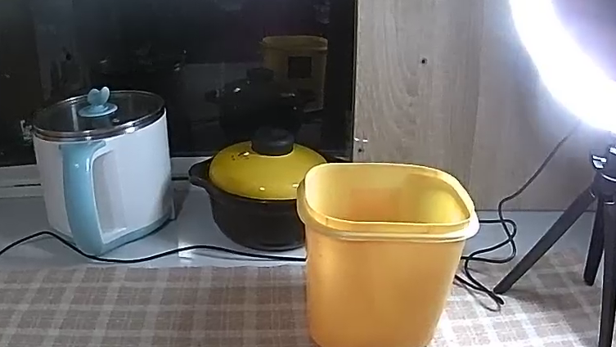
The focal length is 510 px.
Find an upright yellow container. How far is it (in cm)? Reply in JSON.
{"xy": [377, 258], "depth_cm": 37.8}
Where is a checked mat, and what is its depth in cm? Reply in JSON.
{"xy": [129, 346], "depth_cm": 45.5}
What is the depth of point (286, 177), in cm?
55.7
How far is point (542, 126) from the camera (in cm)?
62.9
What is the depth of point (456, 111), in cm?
62.2
